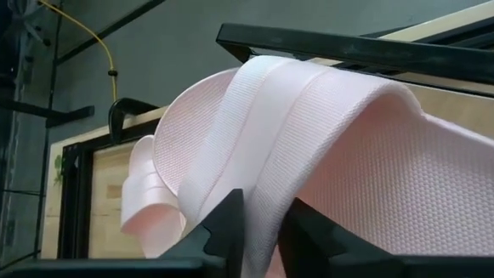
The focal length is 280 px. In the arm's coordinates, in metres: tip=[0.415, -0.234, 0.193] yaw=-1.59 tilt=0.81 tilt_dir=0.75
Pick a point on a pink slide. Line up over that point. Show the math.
Pink slide: at (287, 128)
Where the gripper would land: (262, 200)
Error right in the picture ≈ 0.017 m
Error up in the picture ≈ 0.024 m
Picture right, in the arm's axes = (cos(yaw), sin(yaw)) = (cos(-1.59), sin(-1.59)) = (-0.019, -1.000)
Picture up, in the arm's axes = (-sin(yaw), cos(yaw)) = (1.000, -0.019)
Move = error right * picture right + error up * picture up = 0.017 * (-0.019, -1.000) + 0.024 * (1.000, -0.019) = (0.024, -0.017) m
New position = tip + move = (0.415, -0.234) + (0.024, -0.017) = (0.439, -0.251) m
Length of the move = sqrt(0.024^2 + (-0.017)^2) = 0.029 m
Lined up before moving (within 0.02 m)? 0.029 >= 0.02, so no
